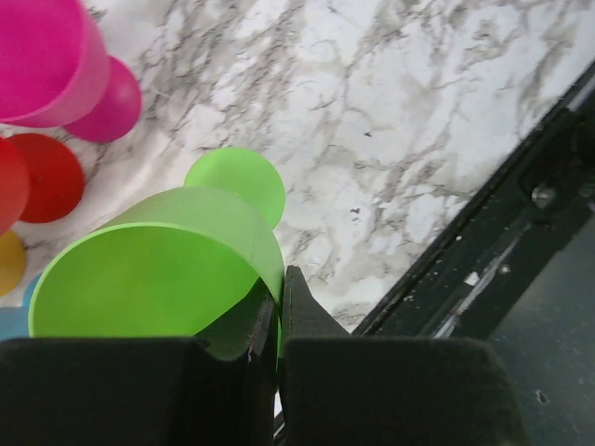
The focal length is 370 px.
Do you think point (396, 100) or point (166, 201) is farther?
point (396, 100)

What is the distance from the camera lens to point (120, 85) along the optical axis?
0.304m

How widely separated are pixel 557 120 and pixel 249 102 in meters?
0.360

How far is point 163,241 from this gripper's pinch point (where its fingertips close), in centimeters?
6.1

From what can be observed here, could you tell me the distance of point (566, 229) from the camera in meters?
0.450

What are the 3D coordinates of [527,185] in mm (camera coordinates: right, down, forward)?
(266, -50, 424)

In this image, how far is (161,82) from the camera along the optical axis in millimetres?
318

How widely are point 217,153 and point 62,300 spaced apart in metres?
0.156

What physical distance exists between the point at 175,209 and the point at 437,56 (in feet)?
1.198

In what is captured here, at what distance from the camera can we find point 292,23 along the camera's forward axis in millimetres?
339

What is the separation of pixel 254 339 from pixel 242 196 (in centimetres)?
19.6

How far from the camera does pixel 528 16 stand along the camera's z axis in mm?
399

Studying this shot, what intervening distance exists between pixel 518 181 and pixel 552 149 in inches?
2.19

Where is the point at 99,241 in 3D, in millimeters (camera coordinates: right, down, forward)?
(-73, 5, 132)

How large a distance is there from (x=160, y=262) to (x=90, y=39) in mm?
108

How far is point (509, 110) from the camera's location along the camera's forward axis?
1.343ft

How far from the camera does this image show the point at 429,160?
39.3cm

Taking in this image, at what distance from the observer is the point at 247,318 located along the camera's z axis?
0.091 m

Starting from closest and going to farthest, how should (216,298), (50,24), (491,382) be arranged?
(491,382), (216,298), (50,24)

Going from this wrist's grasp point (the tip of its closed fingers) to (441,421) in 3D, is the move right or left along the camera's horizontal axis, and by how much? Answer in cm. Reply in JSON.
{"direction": "right", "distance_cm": 1.8}

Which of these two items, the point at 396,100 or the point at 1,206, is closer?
the point at 1,206

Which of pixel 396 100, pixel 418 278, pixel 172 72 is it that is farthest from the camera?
pixel 418 278

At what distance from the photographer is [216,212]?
125 mm

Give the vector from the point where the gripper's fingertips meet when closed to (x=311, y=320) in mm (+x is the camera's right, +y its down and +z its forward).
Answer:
(10, 4, -60)

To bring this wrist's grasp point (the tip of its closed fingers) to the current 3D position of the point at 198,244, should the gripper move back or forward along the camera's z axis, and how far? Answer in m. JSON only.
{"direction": "forward", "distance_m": 0.029}

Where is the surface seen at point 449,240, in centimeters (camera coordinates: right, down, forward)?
(16.9, 1.4, 41.4)

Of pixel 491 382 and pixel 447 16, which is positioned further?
pixel 447 16
